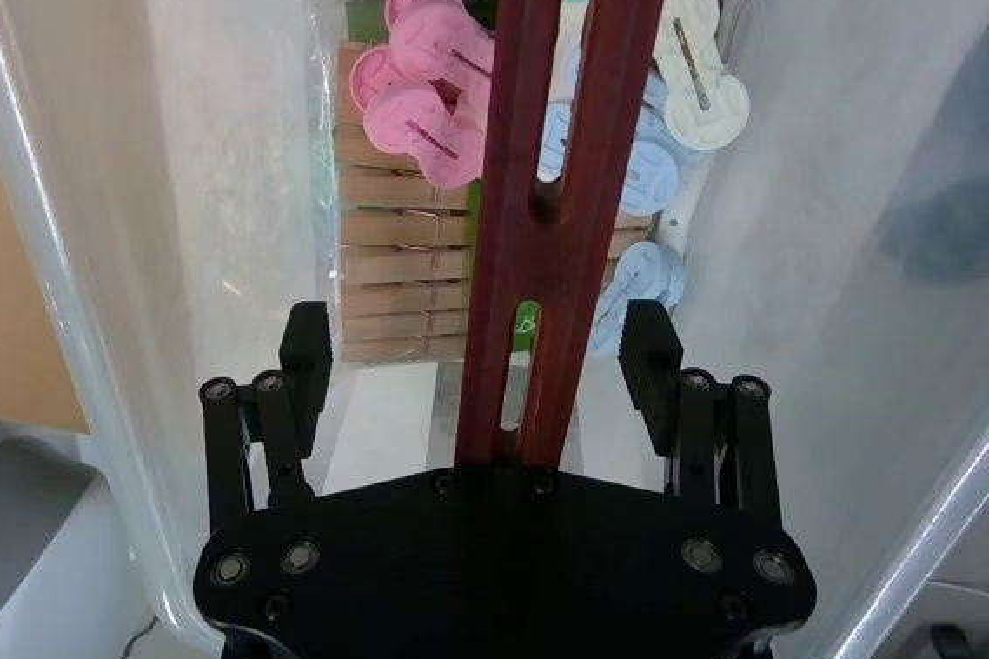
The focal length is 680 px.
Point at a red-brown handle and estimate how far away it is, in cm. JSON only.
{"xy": [583, 129], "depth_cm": 9.9}
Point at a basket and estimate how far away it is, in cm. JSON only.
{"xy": [35, 181], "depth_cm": 12.4}
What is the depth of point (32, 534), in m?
0.495
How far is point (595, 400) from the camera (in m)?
0.301
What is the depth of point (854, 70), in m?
0.230
